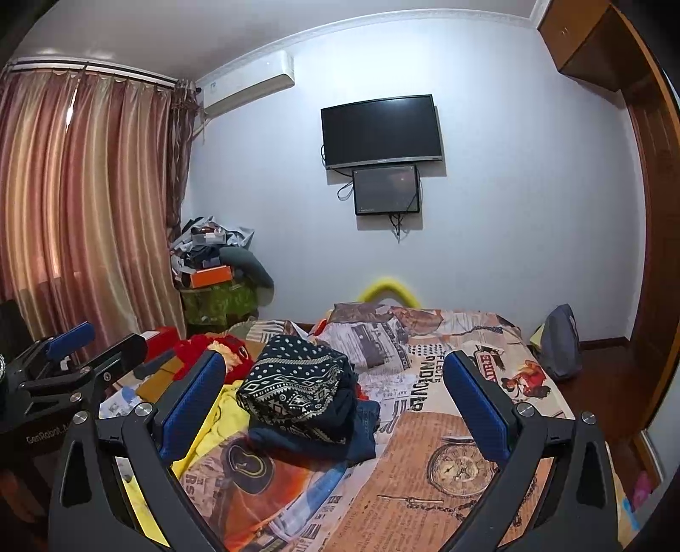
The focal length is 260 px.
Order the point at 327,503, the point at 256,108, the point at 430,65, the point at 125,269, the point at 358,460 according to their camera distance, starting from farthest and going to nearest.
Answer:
the point at 256,108 > the point at 125,269 > the point at 430,65 > the point at 358,460 > the point at 327,503

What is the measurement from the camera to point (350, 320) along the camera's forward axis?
884 mm

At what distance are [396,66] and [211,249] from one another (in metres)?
1.787

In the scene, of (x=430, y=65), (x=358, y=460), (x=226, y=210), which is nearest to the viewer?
(x=358, y=460)

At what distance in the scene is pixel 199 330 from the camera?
5.837 ft

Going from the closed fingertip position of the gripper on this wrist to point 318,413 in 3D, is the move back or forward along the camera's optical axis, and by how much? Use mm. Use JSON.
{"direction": "forward", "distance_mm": 261}

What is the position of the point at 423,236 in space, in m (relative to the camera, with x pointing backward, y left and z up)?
(-1.527, -0.569, 0.275)

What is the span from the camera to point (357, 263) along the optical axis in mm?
1721

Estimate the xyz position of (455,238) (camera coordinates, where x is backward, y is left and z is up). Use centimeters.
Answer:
(-145.8, -75.9, 25.8)

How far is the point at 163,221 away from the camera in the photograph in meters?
1.750

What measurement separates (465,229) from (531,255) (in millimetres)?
484

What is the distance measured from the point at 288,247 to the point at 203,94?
5.556 feet

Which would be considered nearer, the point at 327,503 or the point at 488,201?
the point at 327,503

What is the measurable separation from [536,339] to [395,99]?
173.5 centimetres

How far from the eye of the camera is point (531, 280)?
52.16 inches

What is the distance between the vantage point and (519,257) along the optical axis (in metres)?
1.327

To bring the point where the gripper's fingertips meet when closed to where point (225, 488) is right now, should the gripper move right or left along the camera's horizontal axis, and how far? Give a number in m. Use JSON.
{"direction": "left", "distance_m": 0.189}

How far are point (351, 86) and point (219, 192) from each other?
1.345 meters

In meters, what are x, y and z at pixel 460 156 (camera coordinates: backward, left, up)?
(-1.318, -0.784, 0.752)

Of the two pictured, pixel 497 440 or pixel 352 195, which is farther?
pixel 352 195

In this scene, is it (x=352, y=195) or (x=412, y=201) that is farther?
(x=352, y=195)

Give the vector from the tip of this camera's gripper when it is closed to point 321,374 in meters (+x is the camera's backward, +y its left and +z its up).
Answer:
(-0.391, 0.021, -0.158)

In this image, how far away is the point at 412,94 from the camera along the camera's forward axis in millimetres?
1306

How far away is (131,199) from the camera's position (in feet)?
4.698

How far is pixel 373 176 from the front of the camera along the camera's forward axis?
146.6cm

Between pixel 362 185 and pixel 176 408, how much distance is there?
5.176ft

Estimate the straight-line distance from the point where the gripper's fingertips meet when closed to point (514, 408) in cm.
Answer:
8.9
